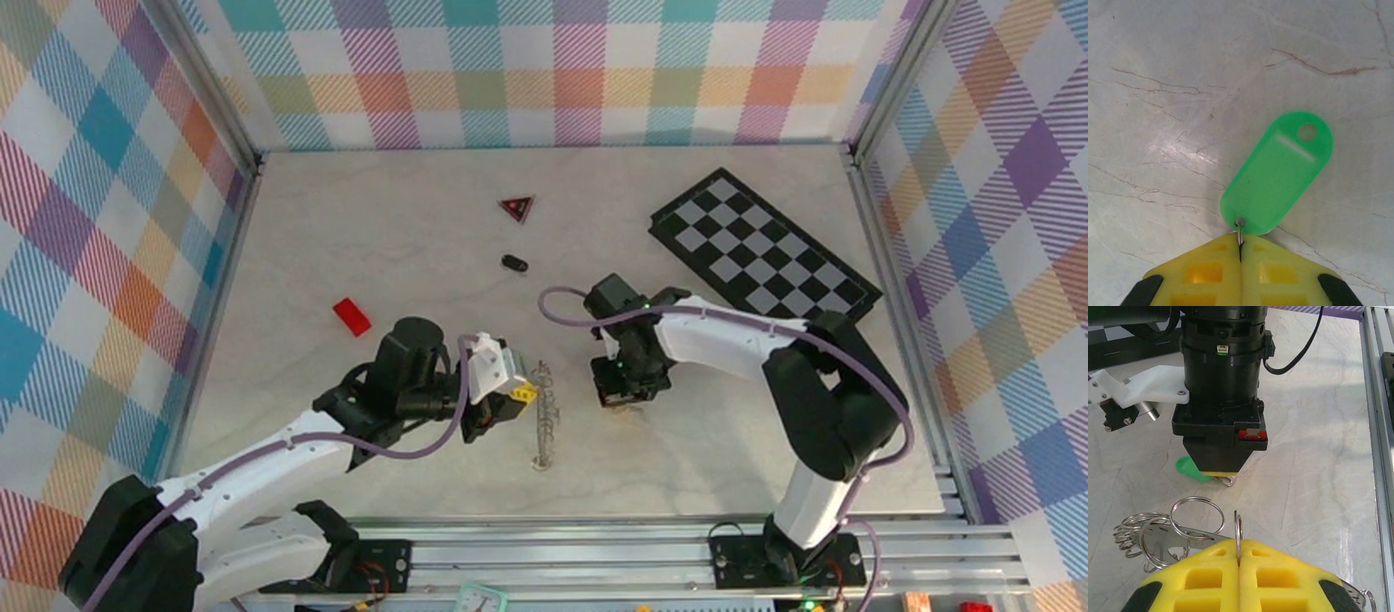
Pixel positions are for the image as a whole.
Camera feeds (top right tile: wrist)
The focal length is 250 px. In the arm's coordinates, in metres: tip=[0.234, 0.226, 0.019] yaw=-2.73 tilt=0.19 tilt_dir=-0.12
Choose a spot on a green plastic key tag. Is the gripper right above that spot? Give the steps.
Green plastic key tag: pixel (1280, 175)
Spot straight below the gripper: (1243, 232)
Error right in the image ≈ 0.013 m
Error up in the image ≈ 0.028 m
Image right, in the arm's axes = (cos(yaw), sin(yaw)) = (cos(-2.73), sin(-2.73)) = (-0.916, -0.400)
Image up, in the arm's axes = (-sin(yaw), cos(yaw)) = (0.400, -0.916)
Move = error right × image right + error up × image up = 0.013 × (-0.916, -0.400) + 0.028 × (0.400, -0.916) = (-0.001, -0.031) m
Goal = tip + move = (0.234, 0.226) + (-0.001, -0.031) = (0.233, 0.195) m
Distance to move = √((-0.001)² + (-0.031)²) = 0.031 m
Lined up (within 0.02 m)? 0.031 ≥ 0.02, so no
